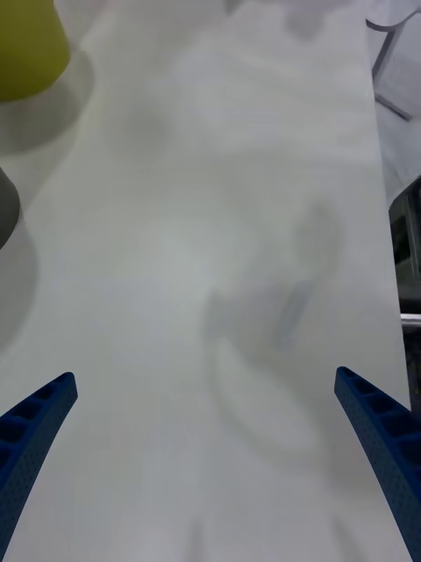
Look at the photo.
Between point (73,433) and the green bin near (32,47), the one that lies farther from the camera is the green bin near (32,47).
The z-distance from the camera to point (69,68) is 489 millimeters.
In camera coordinates, point (27,383) has a depth of 349 millimeters.
Comparing point (139,358) with point (117,105), the object at greater depth is point (117,105).
The distance from the green bin near (32,47) to point (344,17) is 432 millimeters.
In this image, the depth of point (277,147) is roughly 423 millimeters.
